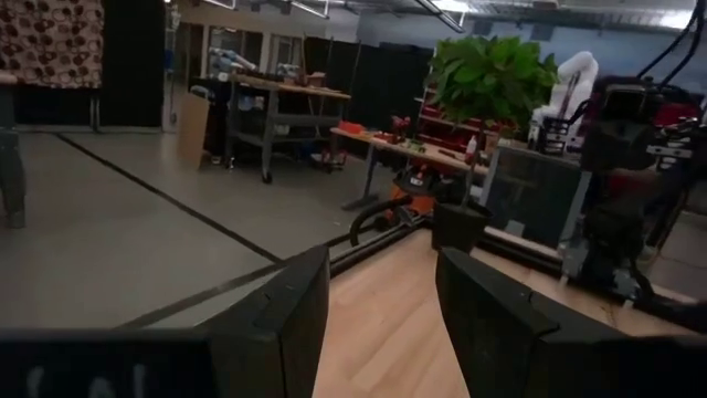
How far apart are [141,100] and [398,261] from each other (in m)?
5.187

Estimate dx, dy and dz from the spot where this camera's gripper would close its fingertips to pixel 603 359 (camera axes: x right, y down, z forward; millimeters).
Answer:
(22, 1, -64)

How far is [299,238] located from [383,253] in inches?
86.81

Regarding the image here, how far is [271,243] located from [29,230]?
1.470 m

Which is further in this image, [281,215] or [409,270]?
[281,215]

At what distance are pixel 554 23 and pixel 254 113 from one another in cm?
391.6

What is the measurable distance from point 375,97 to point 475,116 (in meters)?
3.984

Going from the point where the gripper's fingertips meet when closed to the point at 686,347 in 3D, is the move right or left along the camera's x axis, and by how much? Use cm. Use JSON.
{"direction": "right", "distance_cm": 2.3}

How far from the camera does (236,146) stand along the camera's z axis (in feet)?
13.820

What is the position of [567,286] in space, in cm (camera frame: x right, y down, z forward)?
(40.6, 16.3, 68.1)

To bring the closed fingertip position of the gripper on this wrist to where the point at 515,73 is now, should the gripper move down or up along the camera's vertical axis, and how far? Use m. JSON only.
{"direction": "up", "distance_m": 0.225}

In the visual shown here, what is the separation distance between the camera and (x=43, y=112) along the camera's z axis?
4187 mm

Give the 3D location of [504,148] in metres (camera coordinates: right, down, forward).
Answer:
(0.790, -0.285, 1.897)

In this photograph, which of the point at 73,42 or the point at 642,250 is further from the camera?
the point at 73,42

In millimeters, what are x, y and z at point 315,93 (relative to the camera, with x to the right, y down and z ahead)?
(-450, -1214, 3991)

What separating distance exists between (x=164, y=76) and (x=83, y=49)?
0.885 m

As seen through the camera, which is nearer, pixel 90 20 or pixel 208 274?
pixel 208 274

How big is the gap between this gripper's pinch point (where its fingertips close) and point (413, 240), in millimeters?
665

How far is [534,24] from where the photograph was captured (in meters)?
4.610

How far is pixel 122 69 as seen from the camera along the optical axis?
4.434m

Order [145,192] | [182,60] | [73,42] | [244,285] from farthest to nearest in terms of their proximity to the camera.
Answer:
[182,60] → [73,42] → [145,192] → [244,285]

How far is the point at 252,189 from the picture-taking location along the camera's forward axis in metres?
3.620

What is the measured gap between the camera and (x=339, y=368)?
37.7 cm

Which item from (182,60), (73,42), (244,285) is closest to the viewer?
(244,285)

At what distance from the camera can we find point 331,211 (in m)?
3.486

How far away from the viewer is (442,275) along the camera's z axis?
10.0 cm

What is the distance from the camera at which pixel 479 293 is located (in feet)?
0.253
